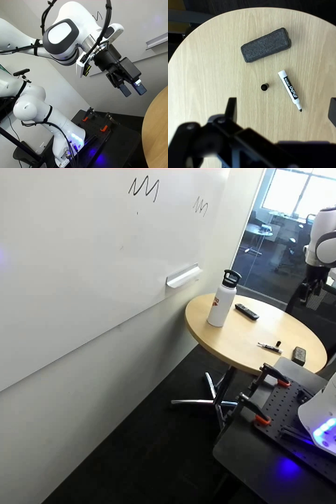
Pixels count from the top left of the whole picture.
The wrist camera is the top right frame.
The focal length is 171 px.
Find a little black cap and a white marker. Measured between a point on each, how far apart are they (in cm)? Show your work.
Little black cap: at (264, 87), depth ≈ 46.1 cm
White marker: at (288, 88), depth ≈ 44.5 cm
Gap across the image ≈ 6.1 cm
Depth gap = 46.1 - 44.5 = 1.6 cm
Straight-line distance = sqrt(gap across the image^2 + depth gap^2) = sqrt(6.1^2 + 1.6^2) = 6.3 cm
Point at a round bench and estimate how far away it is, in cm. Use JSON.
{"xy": [197, 81], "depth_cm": 57.4}
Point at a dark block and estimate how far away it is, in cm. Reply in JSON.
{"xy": [265, 45], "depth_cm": 44.0}
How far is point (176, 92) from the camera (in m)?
0.62
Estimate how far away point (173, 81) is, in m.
0.62
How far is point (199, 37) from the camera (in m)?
0.54
